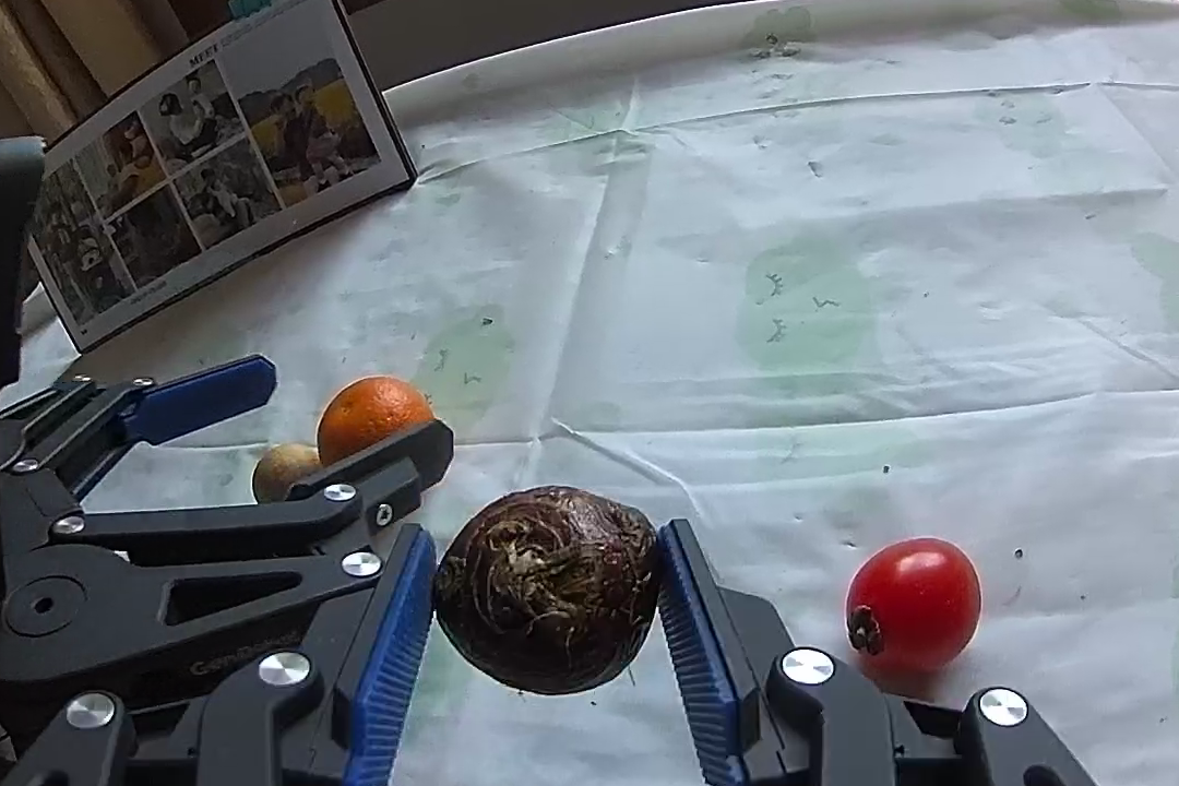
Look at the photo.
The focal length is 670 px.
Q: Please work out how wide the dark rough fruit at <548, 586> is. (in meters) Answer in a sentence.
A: Measured across, the dark rough fruit at <548, 586> comes to 0.038 m.
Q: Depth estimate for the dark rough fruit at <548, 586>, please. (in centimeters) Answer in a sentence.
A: The dark rough fruit at <548, 586> is at a depth of 10.4 cm.
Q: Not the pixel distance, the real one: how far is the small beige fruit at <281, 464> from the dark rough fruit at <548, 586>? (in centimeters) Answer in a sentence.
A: As the crow flies, the small beige fruit at <281, 464> to the dark rough fruit at <548, 586> is 13.6 cm.
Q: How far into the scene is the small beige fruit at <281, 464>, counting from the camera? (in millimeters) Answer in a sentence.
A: From where the picture was taken, the small beige fruit at <281, 464> is about 207 mm away.
